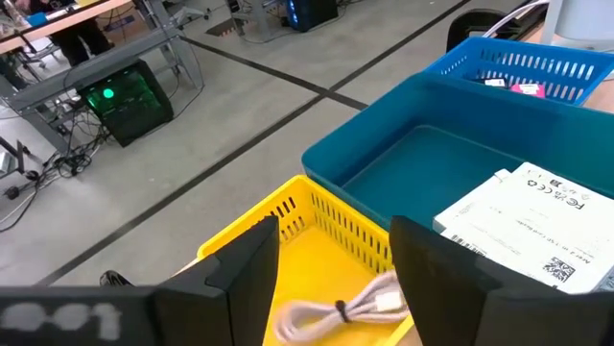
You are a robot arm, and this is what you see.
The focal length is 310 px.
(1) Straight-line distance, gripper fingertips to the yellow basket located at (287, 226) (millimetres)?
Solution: 184 millimeters
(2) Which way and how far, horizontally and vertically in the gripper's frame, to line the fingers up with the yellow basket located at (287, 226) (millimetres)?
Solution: 31 millimeters to the left; 87 millimeters down
